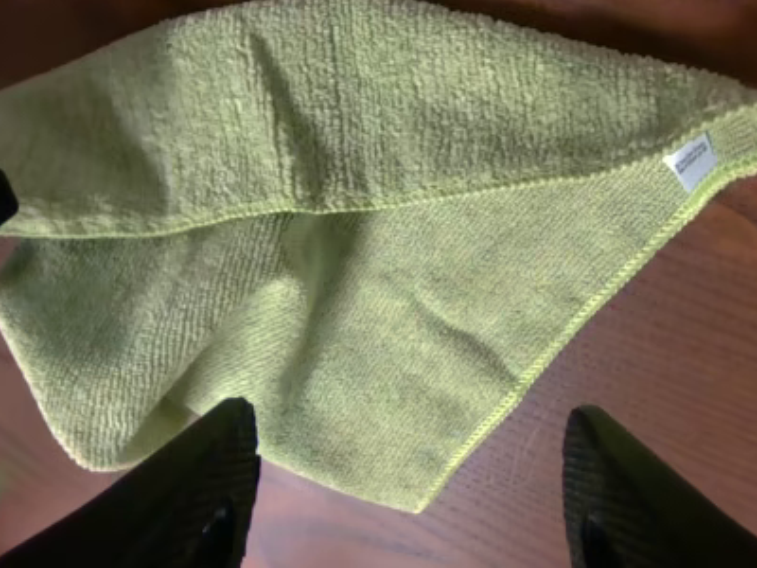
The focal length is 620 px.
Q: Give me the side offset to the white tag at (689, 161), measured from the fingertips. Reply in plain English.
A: 7.8 cm right.
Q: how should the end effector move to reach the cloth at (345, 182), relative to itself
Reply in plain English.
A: 2.1 cm left, 0.0 cm up and 11.6 cm forward to reach the cloth.
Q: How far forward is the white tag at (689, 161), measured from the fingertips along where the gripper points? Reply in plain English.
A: Looks like 9.1 cm.
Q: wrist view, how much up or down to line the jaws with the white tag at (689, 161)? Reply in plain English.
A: 1.6 cm up in the tool frame.
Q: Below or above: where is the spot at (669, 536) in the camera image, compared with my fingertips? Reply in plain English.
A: The spot at (669, 536) appears below the fingertips in the camera image.
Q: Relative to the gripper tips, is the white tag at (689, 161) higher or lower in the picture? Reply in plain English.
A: The white tag at (689, 161) is higher in the picture.
